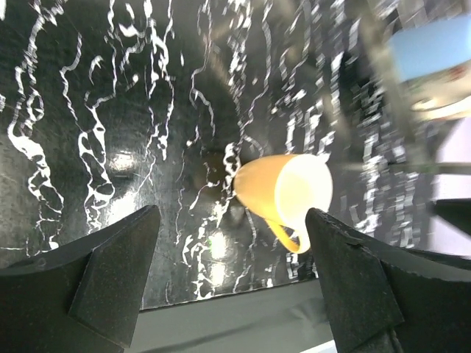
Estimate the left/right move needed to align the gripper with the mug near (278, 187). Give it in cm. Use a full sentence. The arm's lateral step to align the jaws with the mug near (278, 187) is 4.3 cm right.
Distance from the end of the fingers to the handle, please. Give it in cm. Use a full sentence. The gap from the gripper tips to the handle is around 21.1 cm.
